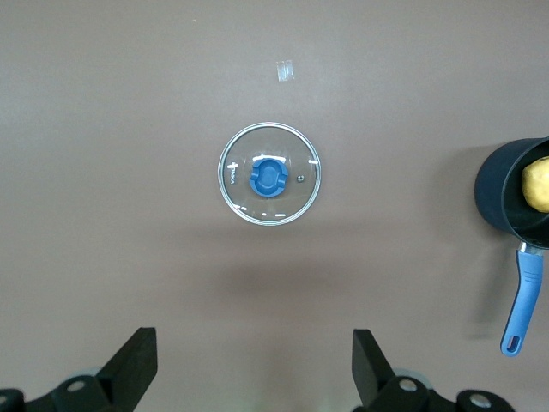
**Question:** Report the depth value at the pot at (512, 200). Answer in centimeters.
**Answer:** 54.5

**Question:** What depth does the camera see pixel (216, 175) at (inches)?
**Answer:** 22.1

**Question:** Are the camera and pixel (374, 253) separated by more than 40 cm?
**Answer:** yep

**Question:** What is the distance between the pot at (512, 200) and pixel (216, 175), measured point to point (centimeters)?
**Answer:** 49.3

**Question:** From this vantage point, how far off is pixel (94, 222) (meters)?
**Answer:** 0.578

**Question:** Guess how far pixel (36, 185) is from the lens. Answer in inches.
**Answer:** 22.4

